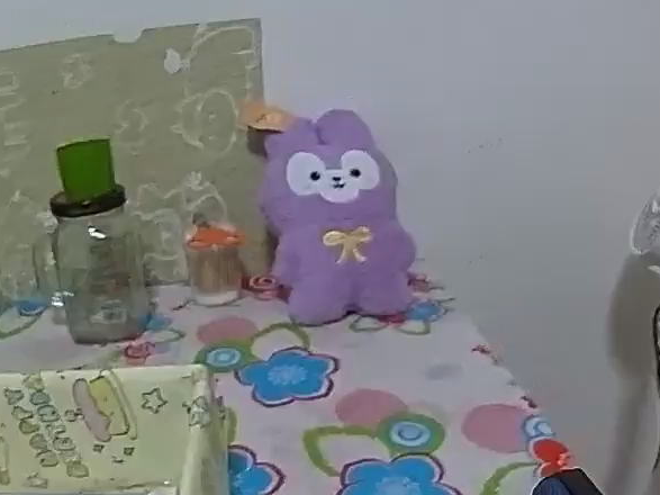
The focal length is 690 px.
Prompt: To touch the purple plush toy near (330, 182) and then the green lid near (86, 162), should the gripper travel to the right or left?
Response: Left

Prompt: If a tape measure were stretched from the green lid near (86, 162) to the purple plush toy near (330, 182), which way would it unroll in the image, right or left?
Response: Right

